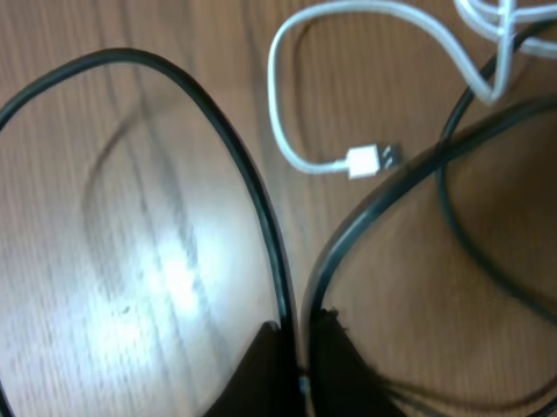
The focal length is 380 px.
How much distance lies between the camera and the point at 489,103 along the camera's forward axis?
18.7 cm

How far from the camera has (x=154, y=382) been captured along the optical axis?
8.80 inches

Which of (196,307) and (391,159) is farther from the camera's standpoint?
(196,307)

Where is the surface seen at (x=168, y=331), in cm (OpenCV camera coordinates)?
(-6.3, 7.1, 22.1)

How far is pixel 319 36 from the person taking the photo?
20.0 cm

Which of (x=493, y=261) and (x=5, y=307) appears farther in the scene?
(x=5, y=307)

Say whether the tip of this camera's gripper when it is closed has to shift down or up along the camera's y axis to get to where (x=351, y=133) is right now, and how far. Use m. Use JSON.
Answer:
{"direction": "up", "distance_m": 0.074}

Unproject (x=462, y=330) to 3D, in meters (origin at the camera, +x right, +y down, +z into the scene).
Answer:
(0.098, 0.065, 0.195)

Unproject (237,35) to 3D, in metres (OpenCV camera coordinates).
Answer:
(-0.022, -0.095, 0.207)

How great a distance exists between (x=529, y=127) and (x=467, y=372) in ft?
0.435

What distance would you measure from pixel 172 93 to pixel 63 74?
0.068 m

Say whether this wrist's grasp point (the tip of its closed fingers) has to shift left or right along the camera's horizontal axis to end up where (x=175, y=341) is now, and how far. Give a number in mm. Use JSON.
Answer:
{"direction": "left", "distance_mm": 63}

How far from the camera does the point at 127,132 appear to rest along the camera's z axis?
220 mm

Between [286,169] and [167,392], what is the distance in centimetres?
14.7

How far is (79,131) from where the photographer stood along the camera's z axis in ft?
0.737

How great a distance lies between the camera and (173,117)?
21.5cm

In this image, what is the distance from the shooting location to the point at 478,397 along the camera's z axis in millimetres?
195

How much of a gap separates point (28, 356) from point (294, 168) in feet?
0.651

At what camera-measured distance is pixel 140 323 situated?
0.223 metres

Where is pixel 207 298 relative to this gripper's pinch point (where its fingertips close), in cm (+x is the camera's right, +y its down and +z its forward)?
(-4.4, 1.7, 12.1)

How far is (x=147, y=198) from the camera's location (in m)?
0.219

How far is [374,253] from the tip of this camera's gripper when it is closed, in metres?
0.116

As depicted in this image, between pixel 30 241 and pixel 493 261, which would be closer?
pixel 493 261

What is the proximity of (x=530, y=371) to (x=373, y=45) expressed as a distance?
19.1 centimetres
